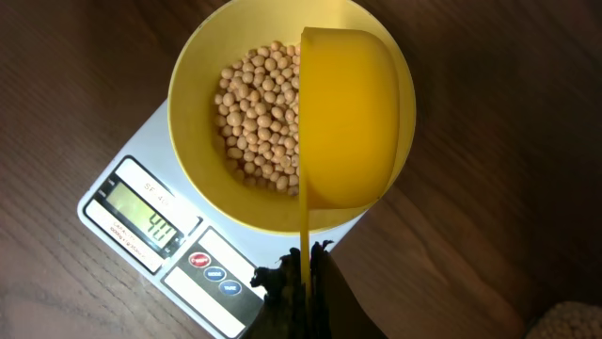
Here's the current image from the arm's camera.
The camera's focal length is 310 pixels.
Q: distance from camera to the bright yellow scoop seen at x=353, y=122? Answer in a sentence.
A: It's about 8.4cm away.
Q: distance from camera to the pale-yellow bowl seen at x=197, y=65? Answer in a sentence.
A: It's about 15.5cm away.
Q: distance from camera to the point at x=546, y=308? Answer in a sentence.
A: It's about 24.1cm away.
Q: distance from camera to the white scale seen at x=141, y=179? Answer in a sentence.
A: It's about 20.6cm away.
Q: distance from camera to the point at x=417, y=118? Answer in a sentence.
A: It's about 23.3cm away.
